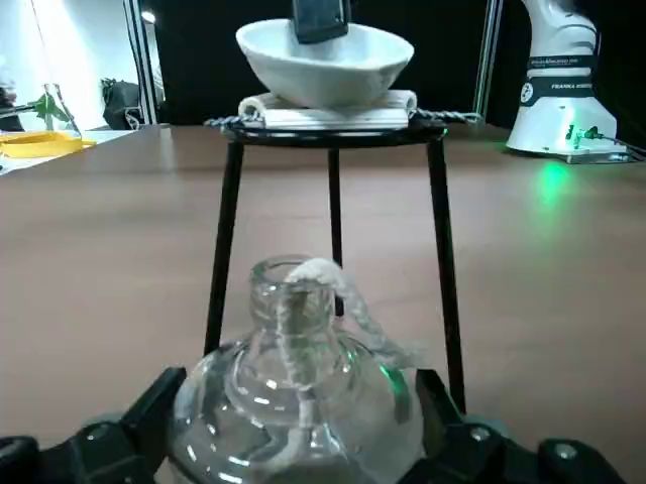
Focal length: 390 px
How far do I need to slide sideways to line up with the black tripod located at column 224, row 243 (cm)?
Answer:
It's 2.9 centimetres to the left.
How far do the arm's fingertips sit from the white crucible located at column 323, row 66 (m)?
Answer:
Distance is 0.113 metres.
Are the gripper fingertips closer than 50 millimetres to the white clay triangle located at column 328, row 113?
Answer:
no
